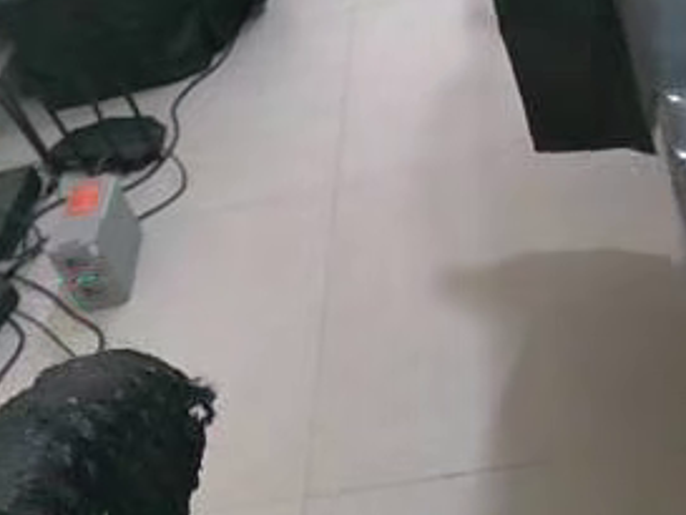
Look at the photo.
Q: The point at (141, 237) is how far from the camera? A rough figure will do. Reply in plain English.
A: In camera coordinates, the point at (141, 237) has a depth of 1.55 meters.
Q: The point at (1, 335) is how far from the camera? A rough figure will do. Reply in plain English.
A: In camera coordinates, the point at (1, 335) has a depth of 1.49 meters.
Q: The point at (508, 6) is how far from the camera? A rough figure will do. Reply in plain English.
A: In camera coordinates, the point at (508, 6) has a depth of 0.88 meters.
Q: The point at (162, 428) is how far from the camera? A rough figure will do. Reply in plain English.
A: In camera coordinates, the point at (162, 428) has a depth of 0.09 meters.
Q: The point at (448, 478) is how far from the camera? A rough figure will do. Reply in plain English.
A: In camera coordinates, the point at (448, 478) has a depth of 1.06 meters.
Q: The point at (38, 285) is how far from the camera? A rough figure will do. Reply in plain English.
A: In camera coordinates, the point at (38, 285) has a depth of 1.55 meters.
